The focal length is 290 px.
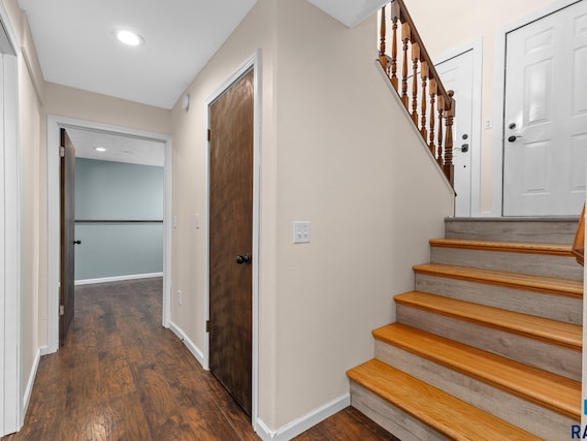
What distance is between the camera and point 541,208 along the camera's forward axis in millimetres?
2751

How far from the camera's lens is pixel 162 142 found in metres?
3.08

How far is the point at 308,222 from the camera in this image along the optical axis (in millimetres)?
1563

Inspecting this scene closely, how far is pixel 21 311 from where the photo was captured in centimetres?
156

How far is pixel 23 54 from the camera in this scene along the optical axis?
1642mm

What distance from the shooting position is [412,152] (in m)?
2.19

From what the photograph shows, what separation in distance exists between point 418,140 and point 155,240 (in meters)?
5.24

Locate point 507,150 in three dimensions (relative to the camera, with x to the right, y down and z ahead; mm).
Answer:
(2159, -711, 2958)

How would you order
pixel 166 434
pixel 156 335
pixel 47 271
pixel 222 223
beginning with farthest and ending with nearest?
pixel 156 335, pixel 47 271, pixel 222 223, pixel 166 434

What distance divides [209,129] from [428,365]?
2102 millimetres

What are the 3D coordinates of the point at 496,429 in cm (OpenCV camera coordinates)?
(89, 91, 128)

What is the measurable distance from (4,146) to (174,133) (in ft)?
5.20

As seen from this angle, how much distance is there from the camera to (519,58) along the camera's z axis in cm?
286

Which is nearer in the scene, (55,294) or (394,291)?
(394,291)

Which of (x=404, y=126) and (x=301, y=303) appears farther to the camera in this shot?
(x=404, y=126)

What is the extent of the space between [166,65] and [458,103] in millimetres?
3063

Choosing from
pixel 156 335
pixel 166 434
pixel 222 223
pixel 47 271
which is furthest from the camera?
pixel 156 335

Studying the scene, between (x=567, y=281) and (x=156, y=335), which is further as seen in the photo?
(x=156, y=335)

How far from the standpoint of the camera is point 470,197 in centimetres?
319

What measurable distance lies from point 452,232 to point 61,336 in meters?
3.57

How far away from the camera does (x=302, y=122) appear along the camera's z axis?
1.53 metres

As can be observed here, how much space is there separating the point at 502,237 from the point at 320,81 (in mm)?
1738

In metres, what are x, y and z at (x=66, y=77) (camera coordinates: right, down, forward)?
(-1.92, -1.20, 2.38)
